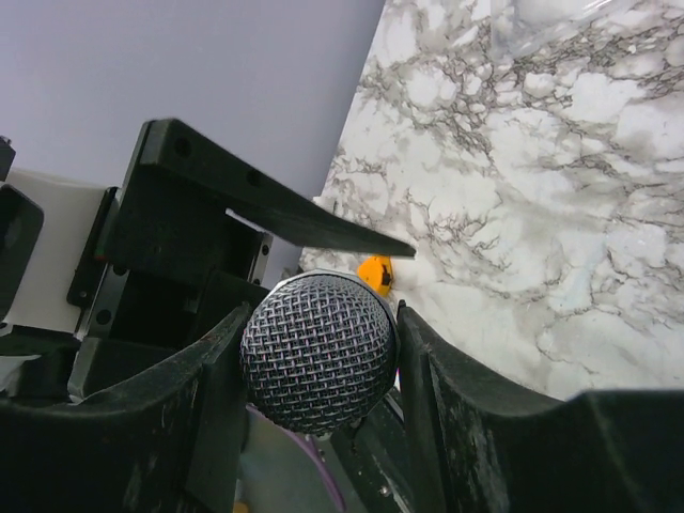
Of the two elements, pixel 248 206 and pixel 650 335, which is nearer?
pixel 248 206

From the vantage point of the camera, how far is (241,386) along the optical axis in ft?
0.35

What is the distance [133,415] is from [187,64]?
27.85 inches

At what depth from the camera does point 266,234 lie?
0.23 meters

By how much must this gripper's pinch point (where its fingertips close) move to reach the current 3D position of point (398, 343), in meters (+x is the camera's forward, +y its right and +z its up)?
(-0.025, 0.022, -0.005)

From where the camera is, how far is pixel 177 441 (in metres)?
0.07

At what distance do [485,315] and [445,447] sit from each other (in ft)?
1.21

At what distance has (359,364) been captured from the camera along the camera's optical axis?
0.11 m

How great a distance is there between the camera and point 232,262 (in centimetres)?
20.7

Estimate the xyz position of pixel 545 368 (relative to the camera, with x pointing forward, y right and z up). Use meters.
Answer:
(0.353, 0.170, -0.093)

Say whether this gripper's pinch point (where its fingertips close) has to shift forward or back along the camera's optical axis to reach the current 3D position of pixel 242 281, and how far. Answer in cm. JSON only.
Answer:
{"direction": "forward", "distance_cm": 5.3}

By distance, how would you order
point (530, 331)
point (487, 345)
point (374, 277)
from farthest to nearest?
point (374, 277) > point (487, 345) > point (530, 331)

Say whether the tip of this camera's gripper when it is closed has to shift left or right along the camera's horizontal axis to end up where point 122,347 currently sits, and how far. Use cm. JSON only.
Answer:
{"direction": "left", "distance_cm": 7.3}

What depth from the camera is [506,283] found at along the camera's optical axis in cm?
40.1

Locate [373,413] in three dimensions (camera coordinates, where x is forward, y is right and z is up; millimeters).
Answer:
(542, 37, -200)

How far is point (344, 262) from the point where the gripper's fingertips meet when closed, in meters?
0.52

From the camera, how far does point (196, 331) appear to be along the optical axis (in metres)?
0.18

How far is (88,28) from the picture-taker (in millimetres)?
584

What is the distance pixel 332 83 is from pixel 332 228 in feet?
2.08

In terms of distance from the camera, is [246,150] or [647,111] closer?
[647,111]

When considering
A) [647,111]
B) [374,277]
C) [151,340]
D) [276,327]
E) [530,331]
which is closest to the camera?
[276,327]

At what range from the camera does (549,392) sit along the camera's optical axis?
34.7 cm

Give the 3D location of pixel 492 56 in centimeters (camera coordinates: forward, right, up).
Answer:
(46.2, 16.4, 22.5)

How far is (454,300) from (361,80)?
0.45m

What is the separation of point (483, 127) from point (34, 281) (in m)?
0.43

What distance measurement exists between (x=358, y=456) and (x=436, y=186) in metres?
0.36

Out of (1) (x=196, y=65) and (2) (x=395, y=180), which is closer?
(2) (x=395, y=180)
